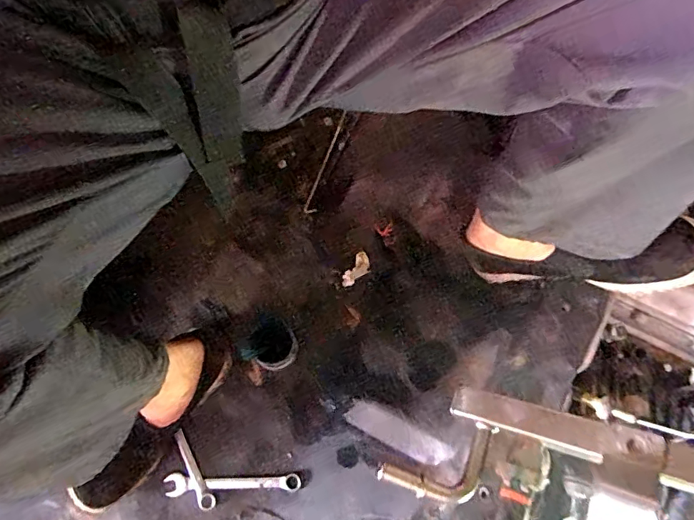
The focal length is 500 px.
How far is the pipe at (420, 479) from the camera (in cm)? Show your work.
Edges: (377, 476), (492, 434)
Actual size across the view ~ 5.5 cm
Size in the image = sqrt((492 - 377)**2 + (476 - 434)**2) = 122 px
Depth = focal length * actual size / size in the image = 500 * 5.5 / 122 = 22.5 cm
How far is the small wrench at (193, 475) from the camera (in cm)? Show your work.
Edges: (175, 434), (212, 509)
Actual size across the view ~ 10.9 cm
Size in the image = sqrt((212 - 175)**2 + (509 - 434)**2) = 84 px
Depth = focal length * actual size / size in the image = 500 * 10.9 / 84 = 64.9 cm
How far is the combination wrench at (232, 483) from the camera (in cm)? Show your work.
Edges: (164, 483), (300, 483)
Actual size across the view ~ 17.6 cm
Size in the image = 300 - 164 = 136 px
Depth = focal length * actual size / size in the image = 500 * 17.6 / 136 = 64.7 cm
